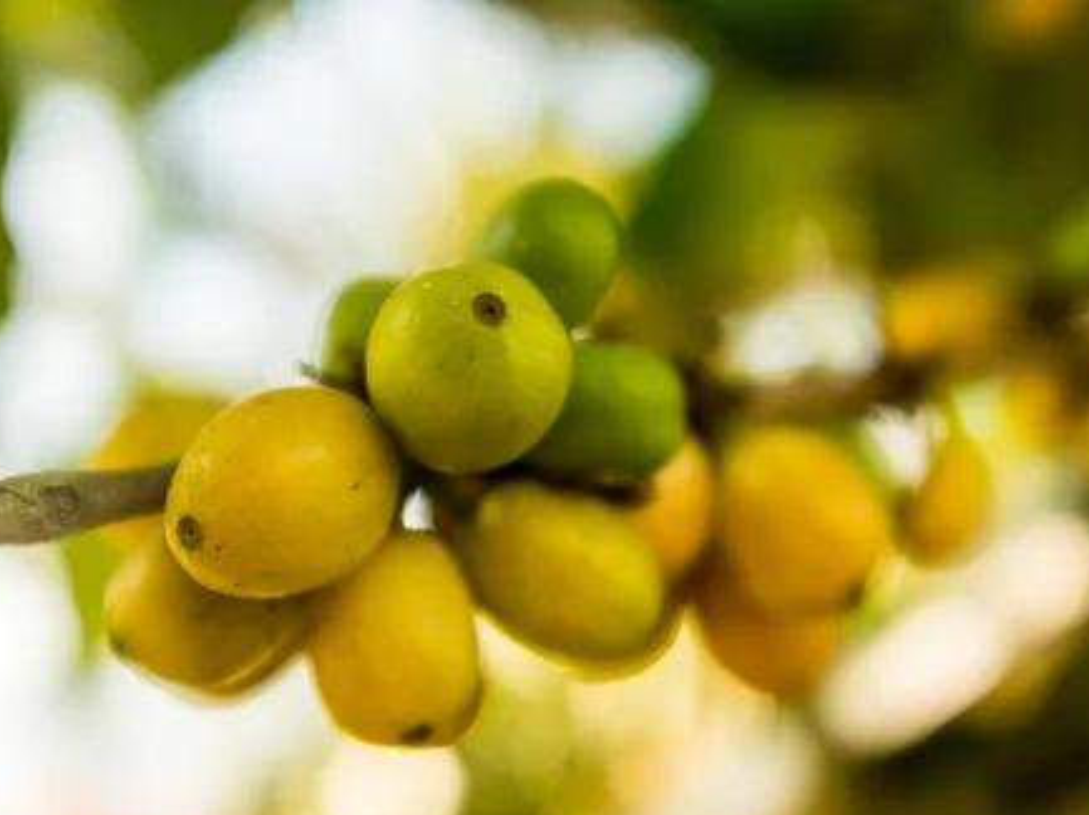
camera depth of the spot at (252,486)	0.15 metres.
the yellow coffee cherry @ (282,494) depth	0.15 metres.
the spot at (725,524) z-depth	0.19 metres.
